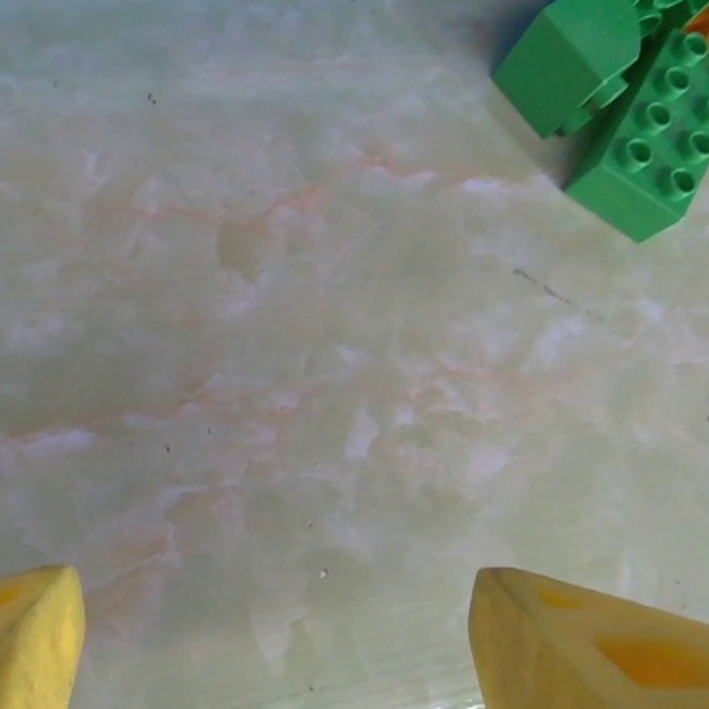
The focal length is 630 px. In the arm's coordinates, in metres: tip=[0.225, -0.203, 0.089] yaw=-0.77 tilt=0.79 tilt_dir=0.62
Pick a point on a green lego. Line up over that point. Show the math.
Green lego: at (638, 178)
Spot straight below the gripper: (226, 547)
Gap right in the image: about 0.121 m
Gap up in the image: about 0.111 m
Image right, in the arm's axes = (cos(yaw), sin(yaw)) = (cos(-0.77), sin(-0.77)) = (0.718, -0.696)
Image up, in the arm's axes = (-sin(yaw), cos(yaw)) = (0.696, 0.718)
Move = gap right * image right + gap up * image up = 0.121 * (0.718, -0.696) + 0.111 * (0.696, 0.718) = (0.164, -0.005) m
New position = tip + move = (0.225, -0.203) + (0.164, -0.005) = (0.389, -0.208) m
Distance to move = sqrt(0.164^2 + (-0.005)^2) = 0.164 m
Lined up before moving (within 0.02 m)? 0.164 >= 0.02, so no
